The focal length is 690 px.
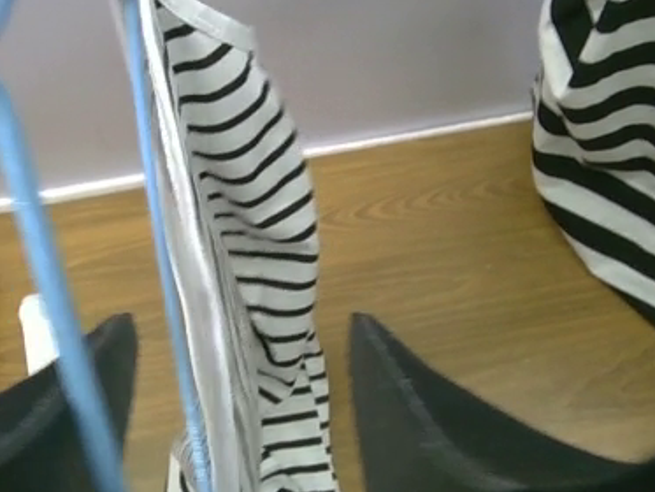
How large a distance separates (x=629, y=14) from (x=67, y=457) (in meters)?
0.35

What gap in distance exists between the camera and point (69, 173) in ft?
1.97

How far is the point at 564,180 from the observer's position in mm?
519

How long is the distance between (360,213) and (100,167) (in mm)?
235

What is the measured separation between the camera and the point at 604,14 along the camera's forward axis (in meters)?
0.34

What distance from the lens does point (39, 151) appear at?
1.873ft

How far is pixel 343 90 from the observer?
0.56 m

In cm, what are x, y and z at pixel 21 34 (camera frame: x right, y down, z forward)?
(-21.0, -14.5, 45.4)

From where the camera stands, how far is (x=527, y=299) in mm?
544

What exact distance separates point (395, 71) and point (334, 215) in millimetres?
128

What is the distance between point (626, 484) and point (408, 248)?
0.54 metres

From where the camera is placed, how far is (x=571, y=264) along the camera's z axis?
0.55 metres

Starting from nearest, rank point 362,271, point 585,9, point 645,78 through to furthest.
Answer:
1. point 585,9
2. point 645,78
3. point 362,271

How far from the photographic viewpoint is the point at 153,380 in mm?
103

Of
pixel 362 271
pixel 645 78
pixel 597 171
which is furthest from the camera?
pixel 362 271

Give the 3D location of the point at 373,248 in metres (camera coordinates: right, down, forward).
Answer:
(0.036, 0.002, 0.572)

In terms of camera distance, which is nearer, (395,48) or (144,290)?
(395,48)

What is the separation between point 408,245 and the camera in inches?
22.48

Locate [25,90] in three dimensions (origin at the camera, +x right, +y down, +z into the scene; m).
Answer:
(-0.230, -0.118, 0.504)

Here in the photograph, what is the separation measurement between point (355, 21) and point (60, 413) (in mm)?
451

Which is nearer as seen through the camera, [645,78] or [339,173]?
[645,78]

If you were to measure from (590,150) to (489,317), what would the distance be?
150 mm
